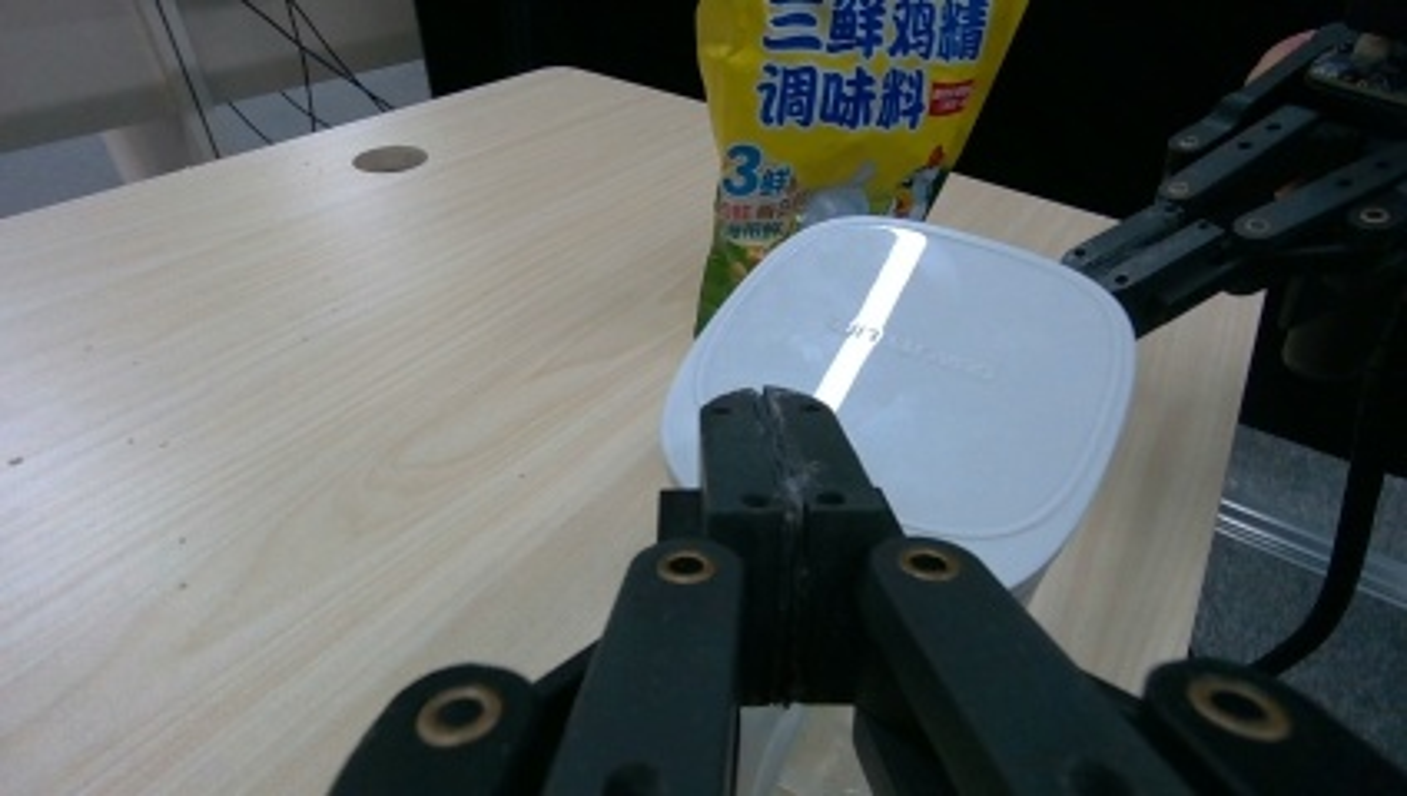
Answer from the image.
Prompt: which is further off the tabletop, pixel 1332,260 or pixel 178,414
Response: Pixel 1332,260

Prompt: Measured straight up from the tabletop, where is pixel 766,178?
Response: 0.088 m

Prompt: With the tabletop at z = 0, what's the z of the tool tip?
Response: 0.120 m

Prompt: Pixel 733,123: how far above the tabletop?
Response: 0.108 m

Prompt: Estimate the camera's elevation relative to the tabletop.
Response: 0.194 m

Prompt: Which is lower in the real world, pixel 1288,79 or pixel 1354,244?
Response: Pixel 1354,244

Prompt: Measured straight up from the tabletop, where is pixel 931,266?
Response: 0.119 m

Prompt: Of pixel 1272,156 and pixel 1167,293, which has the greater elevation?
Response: Pixel 1272,156

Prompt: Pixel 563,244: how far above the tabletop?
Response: 0.000 m

